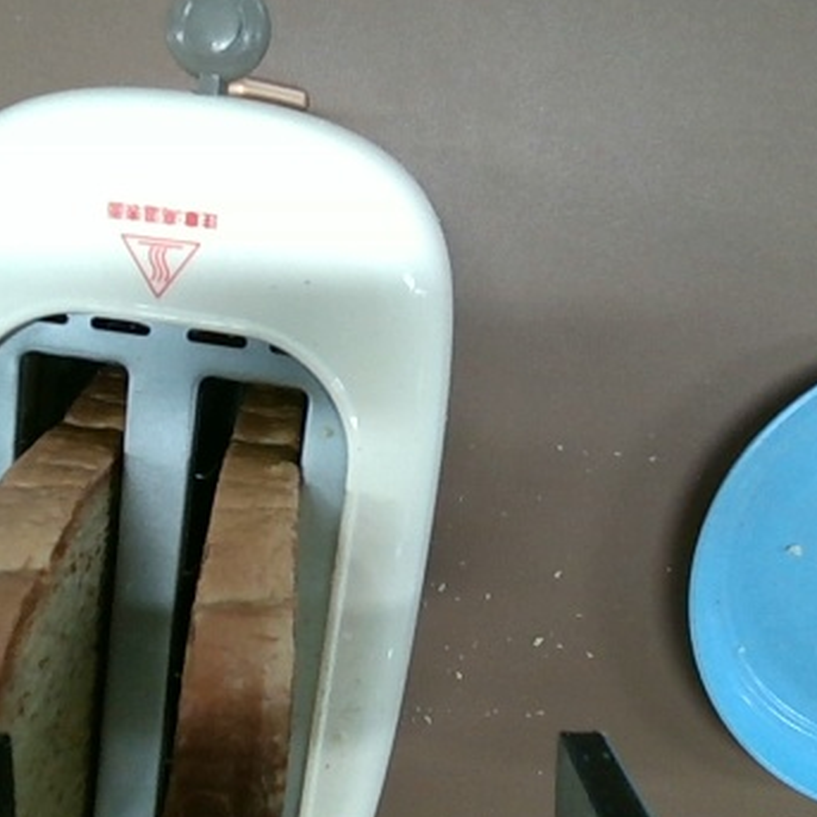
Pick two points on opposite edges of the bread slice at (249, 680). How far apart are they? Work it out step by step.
Real size: about 1.8 cm
Endpoints: (185, 672), (291, 686)
Size in pixels = sqrt((291 - 185)^2 + (686 - 672)^2) = 107 px
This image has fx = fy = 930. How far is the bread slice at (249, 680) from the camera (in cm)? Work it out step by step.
Depth = focal length * real size / size in pixels = 930 * 1.8 / 107 = 15.6 cm
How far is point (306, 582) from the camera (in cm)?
21.5
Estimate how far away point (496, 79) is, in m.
0.342
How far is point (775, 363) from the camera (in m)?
0.358
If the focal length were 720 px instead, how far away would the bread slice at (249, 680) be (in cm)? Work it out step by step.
Depth = focal length * real size / size in pixels = 720 * 1.8 / 107 = 12.1 cm
